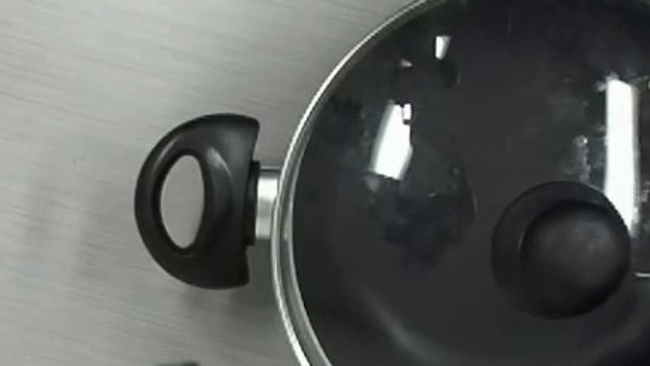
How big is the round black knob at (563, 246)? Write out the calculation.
Actual size: about 5.6 cm
Endpoints: (505, 291), (614, 209)
Size in the image = sqrt((614 - 505)^2 + (291 - 209)^2) = 136 px
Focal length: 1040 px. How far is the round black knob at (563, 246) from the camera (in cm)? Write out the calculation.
Depth = focal length * actual size / size in the image = 1040 * 5.6 / 136 = 42.8 cm
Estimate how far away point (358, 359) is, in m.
0.518
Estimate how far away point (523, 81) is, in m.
0.492
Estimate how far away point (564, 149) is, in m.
0.501
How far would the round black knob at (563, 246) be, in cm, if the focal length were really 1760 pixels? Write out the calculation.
Depth = focal length * actual size / size in the image = 1760 * 5.6 / 136 = 72.5 cm
